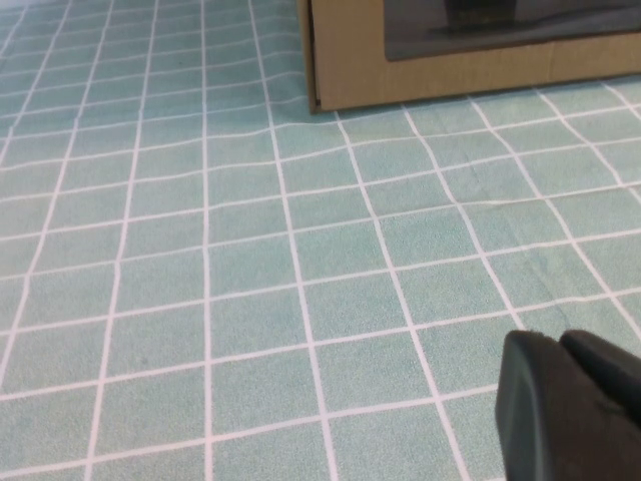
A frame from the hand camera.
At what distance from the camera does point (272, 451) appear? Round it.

Depth: 0.24 m.

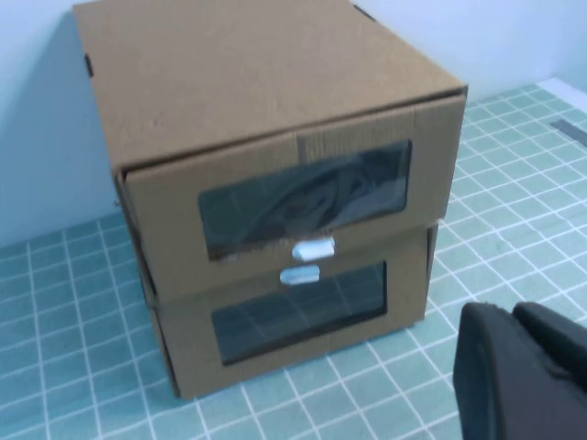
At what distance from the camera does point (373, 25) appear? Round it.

Depth: 0.52 m.

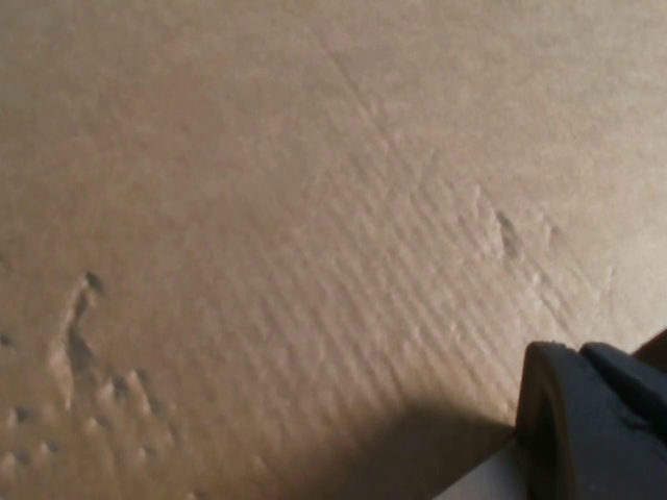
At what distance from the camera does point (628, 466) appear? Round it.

Depth: 0.08 m.

